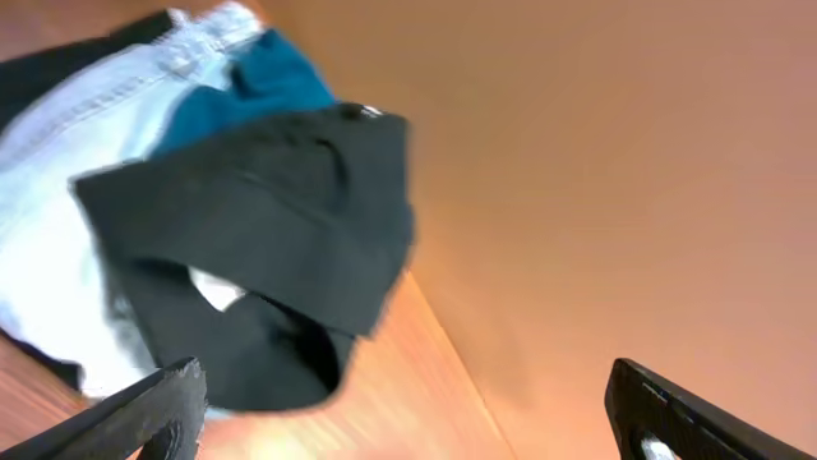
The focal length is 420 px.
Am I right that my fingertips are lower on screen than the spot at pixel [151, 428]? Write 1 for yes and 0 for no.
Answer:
0
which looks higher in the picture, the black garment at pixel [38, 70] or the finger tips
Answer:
the black garment at pixel [38, 70]
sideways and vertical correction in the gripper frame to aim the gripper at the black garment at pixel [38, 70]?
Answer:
26.4 centimetres left, then 4.6 centimetres up
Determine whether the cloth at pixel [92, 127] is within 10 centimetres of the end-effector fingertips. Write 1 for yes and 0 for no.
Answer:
0
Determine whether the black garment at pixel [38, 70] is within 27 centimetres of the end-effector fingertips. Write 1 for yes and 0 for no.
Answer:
0
